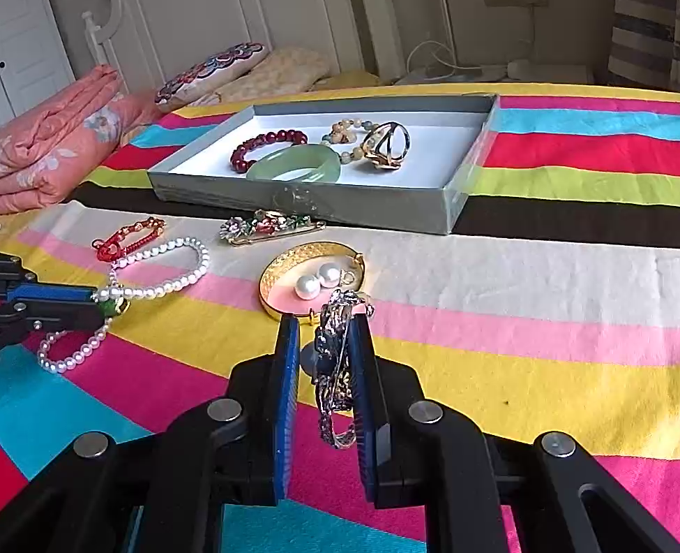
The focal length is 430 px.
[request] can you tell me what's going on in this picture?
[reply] a black gripper is holding a silvery piece of jewelry over a brightly striped cloth, with other jewelry lying around and in a shallow grey box.
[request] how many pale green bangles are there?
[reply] there's just one pale green bangle.
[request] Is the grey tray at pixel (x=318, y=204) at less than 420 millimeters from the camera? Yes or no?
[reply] yes
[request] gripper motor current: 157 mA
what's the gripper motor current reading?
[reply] 157 mA
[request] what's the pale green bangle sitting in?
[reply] it's in the shallow grey box with the white inside.
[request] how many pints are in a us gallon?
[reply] there are 8 pints in a us gallon.
